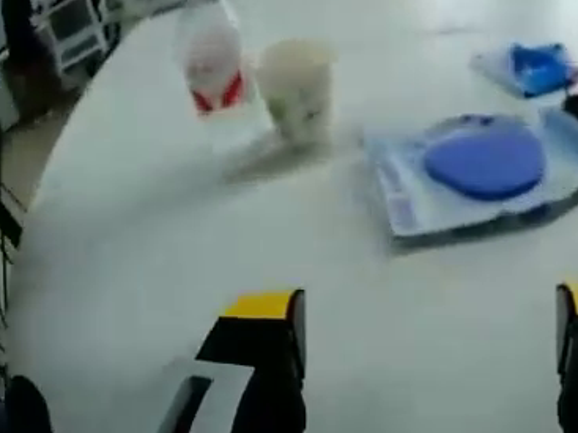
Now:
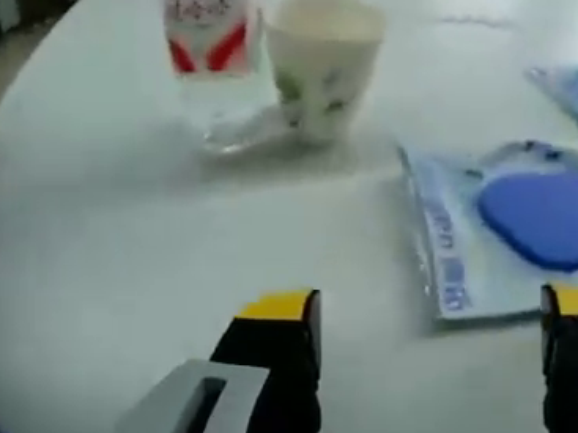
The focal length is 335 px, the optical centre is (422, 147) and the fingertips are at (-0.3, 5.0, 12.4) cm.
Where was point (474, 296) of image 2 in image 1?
[421, 220]
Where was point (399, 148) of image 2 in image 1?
[361, 136]
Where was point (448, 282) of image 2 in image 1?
[398, 213]
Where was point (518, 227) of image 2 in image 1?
[457, 174]
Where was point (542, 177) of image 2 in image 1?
[477, 137]
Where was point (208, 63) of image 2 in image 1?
[222, 102]
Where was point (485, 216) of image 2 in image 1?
[430, 171]
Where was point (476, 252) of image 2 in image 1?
[422, 194]
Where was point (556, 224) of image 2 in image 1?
[490, 167]
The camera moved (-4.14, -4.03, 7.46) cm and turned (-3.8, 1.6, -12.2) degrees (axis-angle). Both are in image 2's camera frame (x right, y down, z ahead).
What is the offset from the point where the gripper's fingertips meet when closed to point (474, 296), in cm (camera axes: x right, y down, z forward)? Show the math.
Match in image 1: (421, 220)
Lens distortion: too large to triangulate
Estimated depth ≈ 15.2 cm
Right of the camera ≈ 2.6 cm
Down from the camera ≈ 7.3 cm
From the fingertips = (right, down, depth) − fingertips = (2.6, 7.3, 15.2) − (-0.3, 5.0, 12.4) = (2.9, 2.3, 2.8) cm
Between the fingers? no
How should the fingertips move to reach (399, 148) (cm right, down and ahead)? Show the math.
Match in image 1: (361, 136)
Lens distortion: small
Corrected for the turn = (361, 136) rotated by (3.8, -1.6, 12.2) degrees = (357, 100)
Disparity in y = 100 − 148 = -48 px
Pixels from centre = 100 − 147 = -47 px
Depth = (focal length × move down − pixels from centre × move ahead) ÷ disparity = (335 × (-4.03) − (-47) × 7.46) ÷ (-48) = (-1350.05 − (-350.62)) ÷ (-48) = -999.43 ÷ (-48) = 20.8 cm
Right of the camera = (x − centre x) × depth ÷ focal length = (399 − 422) × 20.8 ÷ 335 = -1.4 cm
Down from the camera = (y − centre y) × depth ÷ focal length = (148 − 147) × 20.8 ÷ 335 = 0.1 cm
From the fingertips = (right, down, depth) − fingertips = (-1.4, 0.1, 20.8) − (-0.3, 5.0, 12.4) = (-1.1, -4.9, 8.4) cm
Between the fingers? no
